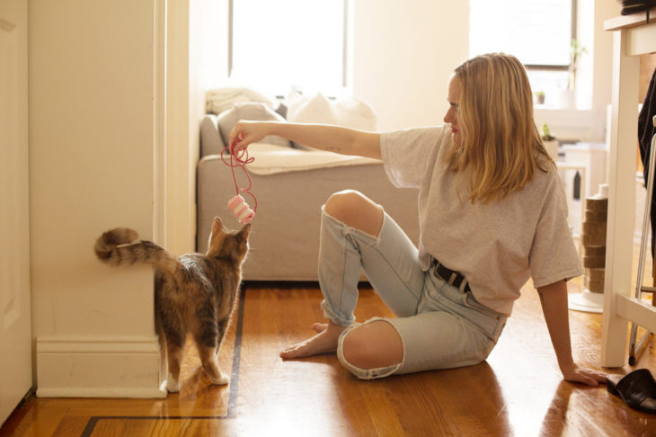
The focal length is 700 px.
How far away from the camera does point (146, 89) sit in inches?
59.7

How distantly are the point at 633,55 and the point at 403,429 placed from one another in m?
1.13

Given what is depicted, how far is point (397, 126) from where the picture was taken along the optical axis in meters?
4.80

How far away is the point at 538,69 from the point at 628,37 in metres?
4.00

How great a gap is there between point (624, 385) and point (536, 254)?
1.17ft

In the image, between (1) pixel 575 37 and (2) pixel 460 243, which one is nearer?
(2) pixel 460 243

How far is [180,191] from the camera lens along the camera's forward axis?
279 cm

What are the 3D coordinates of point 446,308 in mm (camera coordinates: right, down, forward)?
(303, 232, 1783)

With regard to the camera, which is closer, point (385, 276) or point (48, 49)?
point (48, 49)

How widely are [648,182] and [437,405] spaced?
87cm

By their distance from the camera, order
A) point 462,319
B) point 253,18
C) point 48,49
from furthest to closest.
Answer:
point 253,18
point 462,319
point 48,49

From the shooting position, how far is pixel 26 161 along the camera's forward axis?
149 centimetres

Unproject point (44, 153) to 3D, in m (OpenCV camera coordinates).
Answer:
(-0.61, -0.14, 1.50)

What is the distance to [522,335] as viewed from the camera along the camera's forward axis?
86.4 inches

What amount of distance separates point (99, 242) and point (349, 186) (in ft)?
5.06

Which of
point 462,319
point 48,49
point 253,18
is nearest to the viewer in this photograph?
point 48,49

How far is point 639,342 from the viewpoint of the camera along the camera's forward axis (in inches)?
81.4

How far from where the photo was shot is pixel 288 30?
511 cm

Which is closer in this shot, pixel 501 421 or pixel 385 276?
pixel 501 421

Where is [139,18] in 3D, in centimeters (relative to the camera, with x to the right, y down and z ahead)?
(-40, -43, 149)

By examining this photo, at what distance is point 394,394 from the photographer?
163cm

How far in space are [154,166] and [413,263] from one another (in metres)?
0.73

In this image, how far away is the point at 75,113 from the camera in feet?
4.93
